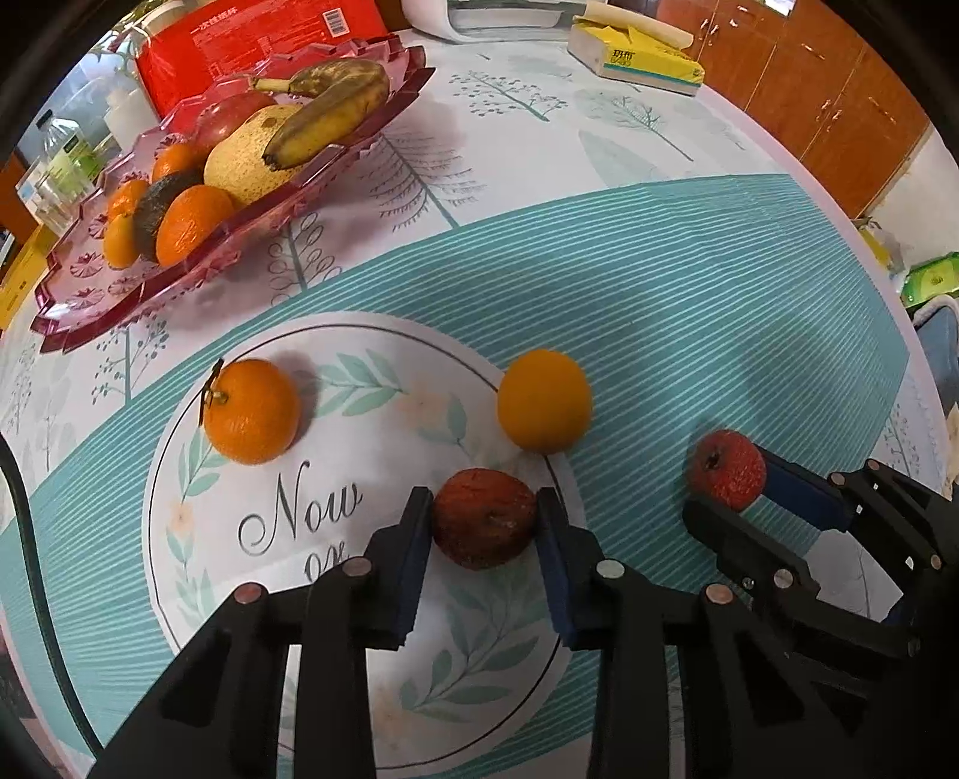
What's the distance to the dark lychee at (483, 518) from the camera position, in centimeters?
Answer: Estimated at 10.2 cm.
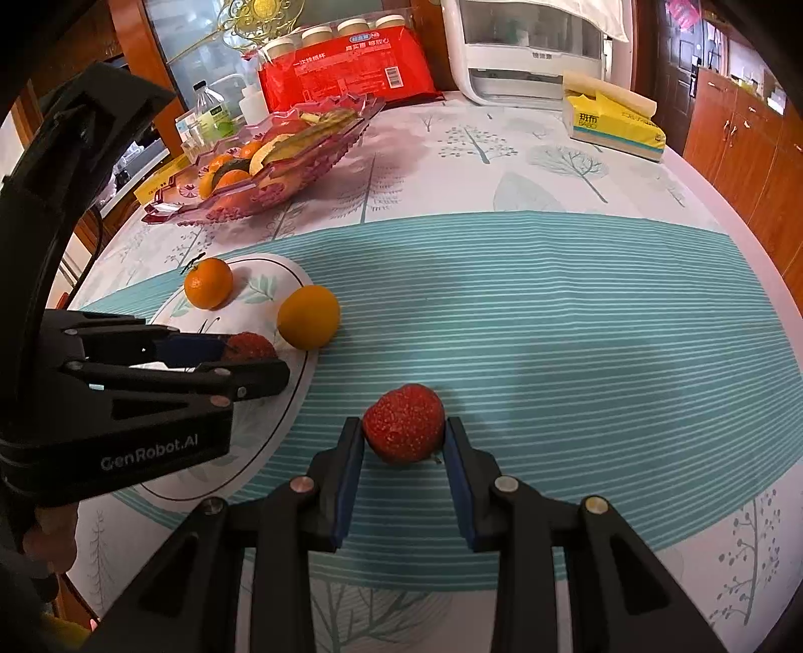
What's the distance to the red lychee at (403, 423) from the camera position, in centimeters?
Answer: Estimated at 10.9 cm.
